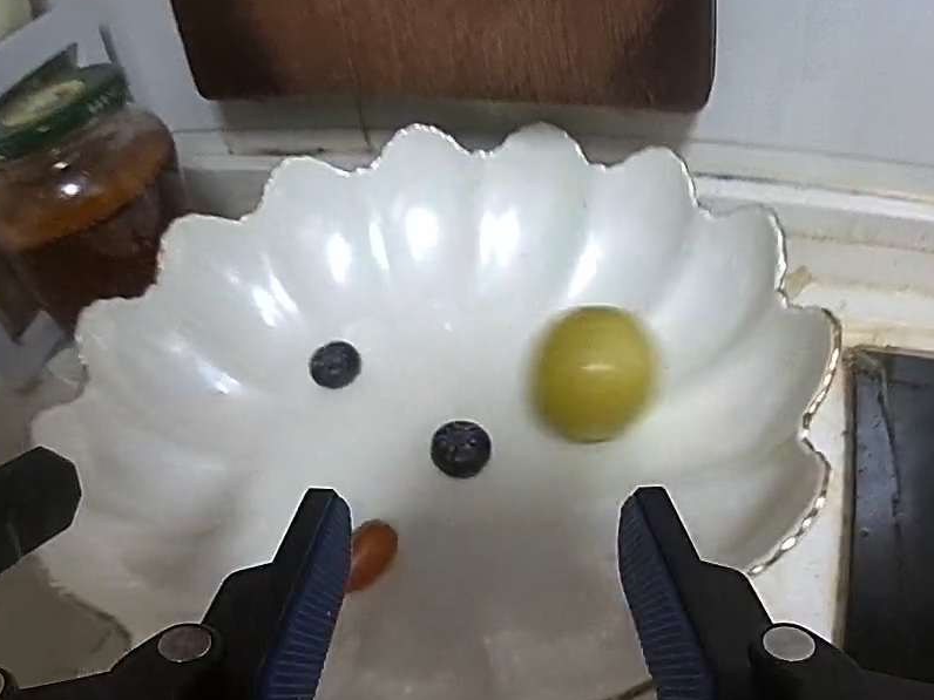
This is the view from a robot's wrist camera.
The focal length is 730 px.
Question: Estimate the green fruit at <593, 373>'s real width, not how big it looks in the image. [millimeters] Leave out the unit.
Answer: 43

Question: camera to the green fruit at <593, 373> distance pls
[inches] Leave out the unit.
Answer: 9.4

